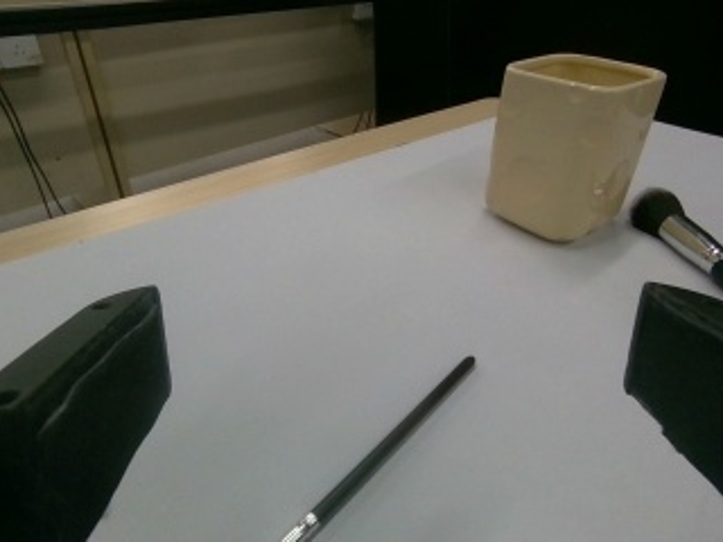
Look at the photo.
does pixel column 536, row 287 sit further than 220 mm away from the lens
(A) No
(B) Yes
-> (B)
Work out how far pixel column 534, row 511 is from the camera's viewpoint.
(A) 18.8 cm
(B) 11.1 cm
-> (A)
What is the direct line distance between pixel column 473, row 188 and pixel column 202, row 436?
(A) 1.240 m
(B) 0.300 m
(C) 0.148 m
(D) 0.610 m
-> (B)
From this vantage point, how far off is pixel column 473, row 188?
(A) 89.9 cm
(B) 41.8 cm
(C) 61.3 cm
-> (B)
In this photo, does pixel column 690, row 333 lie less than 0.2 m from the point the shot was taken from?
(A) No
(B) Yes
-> (B)
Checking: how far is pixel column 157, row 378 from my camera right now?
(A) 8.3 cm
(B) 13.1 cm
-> (A)
